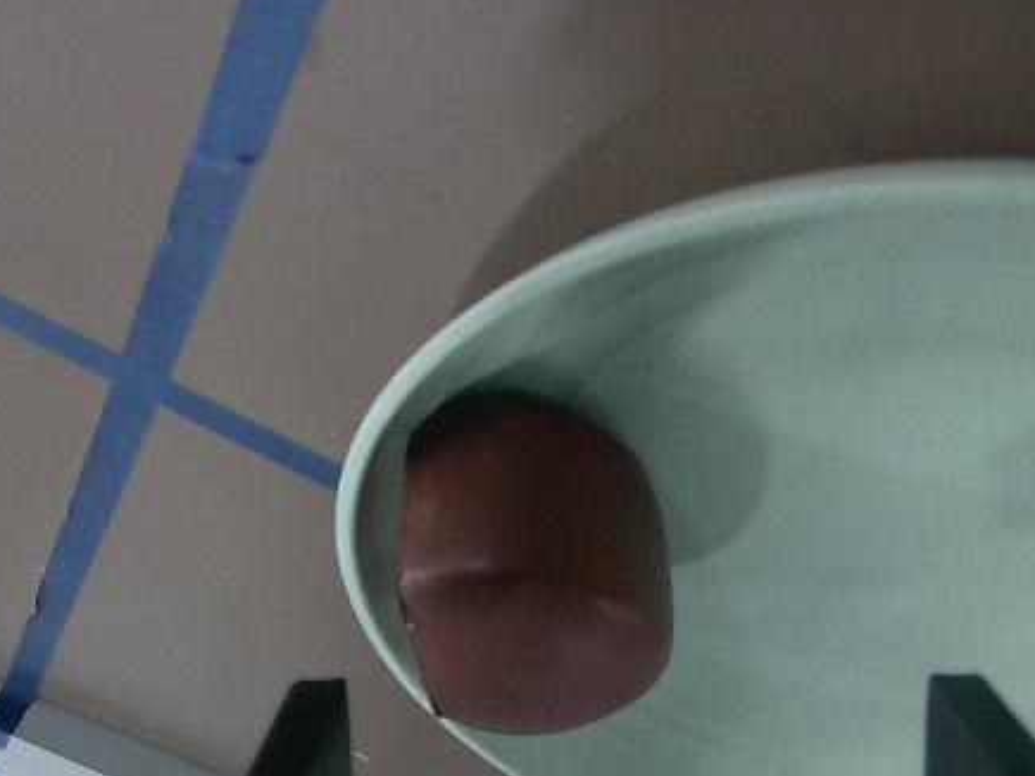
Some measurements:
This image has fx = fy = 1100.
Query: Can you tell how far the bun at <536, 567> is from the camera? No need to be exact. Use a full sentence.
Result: The distance from the camera to the bun at <536, 567> is 15cm.
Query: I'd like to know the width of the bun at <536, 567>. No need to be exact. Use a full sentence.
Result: The estimated width of the bun at <536, 567> is 4cm.
